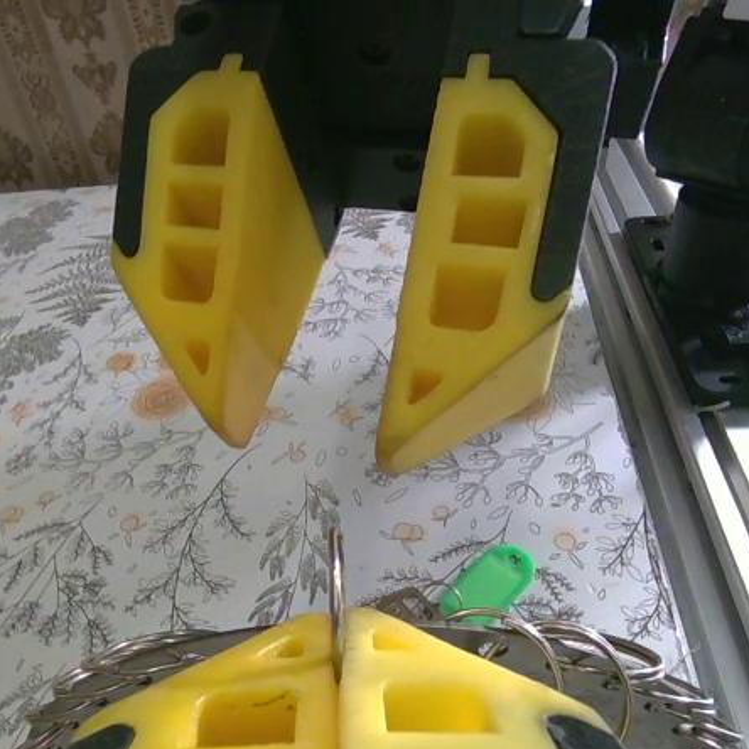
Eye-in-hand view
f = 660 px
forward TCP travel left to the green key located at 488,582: 139 mm
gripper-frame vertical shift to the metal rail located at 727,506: Down 92 mm
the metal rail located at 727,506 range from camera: 284 mm
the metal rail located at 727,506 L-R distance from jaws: Right 172 mm
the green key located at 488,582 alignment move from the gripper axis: Right 63 mm, down 109 mm
